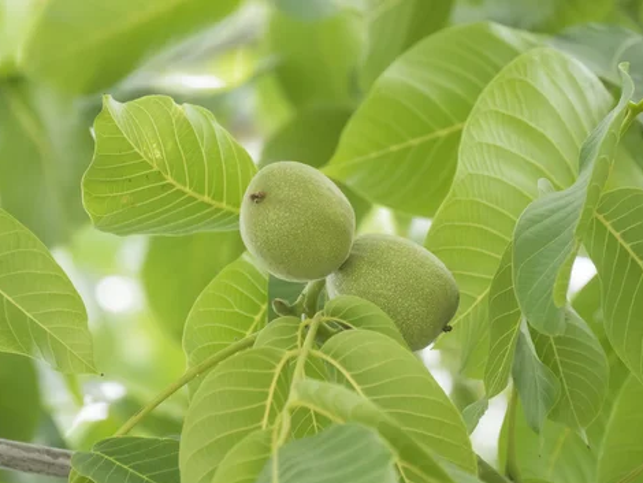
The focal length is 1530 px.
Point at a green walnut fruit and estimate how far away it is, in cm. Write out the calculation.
Pixel: (400, 285)
Endpoints: (350, 253), (452, 318)
Size in pixels = √((452 - 350)² + (318 - 253)²) = 121 px
Physical size ≈ 4.4 cm
Depth = focal length × physical size / size in pixels = 1530 × 4.4 / 121 = 55.6 cm
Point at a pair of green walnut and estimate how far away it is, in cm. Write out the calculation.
Pixel: (335, 252)
Endpoints: (248, 189), (450, 318)
Size in pixels = √((450 - 248)² + (318 - 189)²) = 240 px
Physical size ≈ 8.7 cm
Depth = focal length × physical size / size in pixels = 1530 × 8.7 / 240 = 55.5 cm
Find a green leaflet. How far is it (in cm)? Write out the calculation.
Pixel: (510, 168)
Endpoints: (453, 333), (562, 56)
Size in pixels = √((562 - 453)² + (333 - 56)²) = 298 px
Physical size ≈ 11.4 cm
Depth = focal length × physical size / size in pixels = 1530 × 11.4 / 298 = 58.5 cm
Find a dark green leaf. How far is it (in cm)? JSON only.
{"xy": [137, 475], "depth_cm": 52.0}
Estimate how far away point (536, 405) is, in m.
0.558
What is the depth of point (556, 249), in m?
0.463
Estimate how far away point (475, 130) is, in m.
0.584
